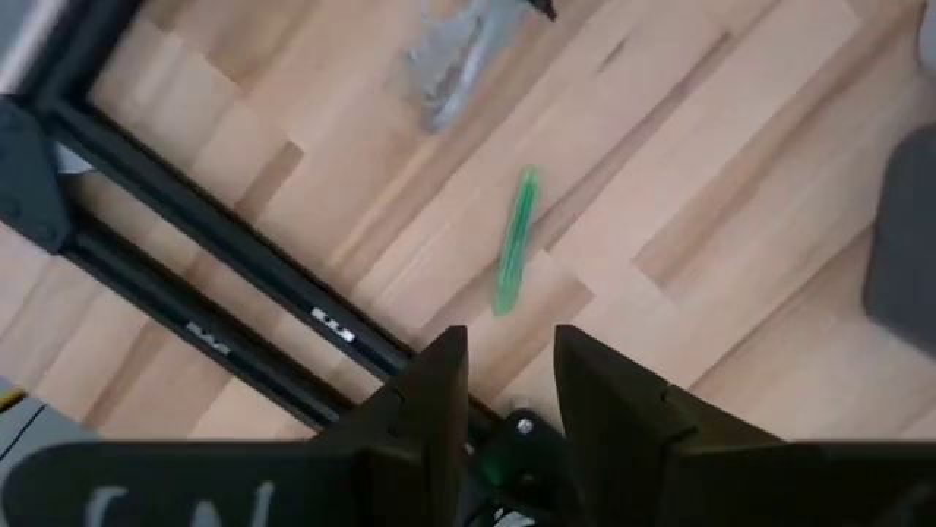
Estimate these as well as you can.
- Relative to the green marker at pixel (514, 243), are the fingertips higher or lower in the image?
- lower
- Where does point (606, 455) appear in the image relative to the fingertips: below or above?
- below
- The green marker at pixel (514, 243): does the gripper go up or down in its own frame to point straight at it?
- down
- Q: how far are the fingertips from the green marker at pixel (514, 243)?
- 17.4 cm
